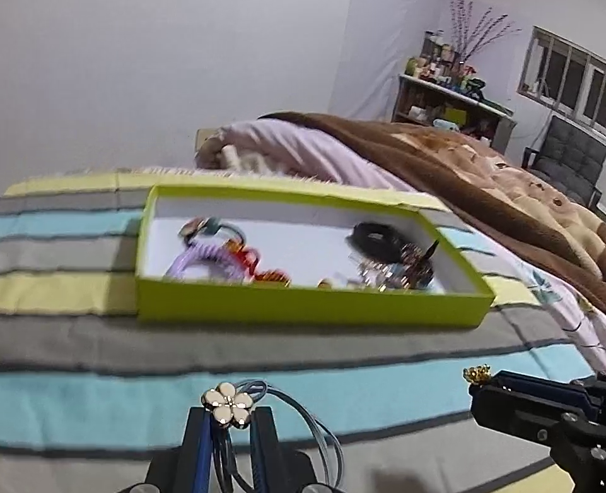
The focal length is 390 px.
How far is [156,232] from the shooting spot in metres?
0.323

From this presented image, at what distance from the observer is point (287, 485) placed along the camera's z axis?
0.076m

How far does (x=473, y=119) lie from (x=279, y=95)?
1.417 metres

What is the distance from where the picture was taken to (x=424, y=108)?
2.495m

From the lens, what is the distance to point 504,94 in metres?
2.316

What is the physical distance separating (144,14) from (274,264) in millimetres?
1189

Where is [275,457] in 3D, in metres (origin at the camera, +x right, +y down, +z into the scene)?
(-0.005, 0.052, 0.086)

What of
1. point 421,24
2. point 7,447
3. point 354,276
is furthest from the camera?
point 421,24

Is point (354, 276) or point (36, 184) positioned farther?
point (36, 184)

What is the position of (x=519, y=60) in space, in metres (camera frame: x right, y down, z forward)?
(1.536, -1.341, 2.166)

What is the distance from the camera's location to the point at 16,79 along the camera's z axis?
0.837 m

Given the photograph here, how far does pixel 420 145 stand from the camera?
1.006 metres

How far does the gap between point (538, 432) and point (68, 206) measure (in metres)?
0.412

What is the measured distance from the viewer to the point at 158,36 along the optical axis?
44.68 inches

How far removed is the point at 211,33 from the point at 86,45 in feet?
1.572

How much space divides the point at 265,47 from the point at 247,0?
9.16 inches

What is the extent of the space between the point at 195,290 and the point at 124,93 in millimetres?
1196

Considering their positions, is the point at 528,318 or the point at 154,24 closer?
the point at 528,318

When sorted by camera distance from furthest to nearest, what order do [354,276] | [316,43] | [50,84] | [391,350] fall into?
[316,43]
[50,84]
[354,276]
[391,350]

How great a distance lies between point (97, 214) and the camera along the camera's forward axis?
33.1 centimetres

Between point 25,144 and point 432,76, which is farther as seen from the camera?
point 432,76

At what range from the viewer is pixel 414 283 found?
12.85 inches

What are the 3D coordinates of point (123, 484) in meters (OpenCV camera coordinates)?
(-0.077, 0.104, 0.134)
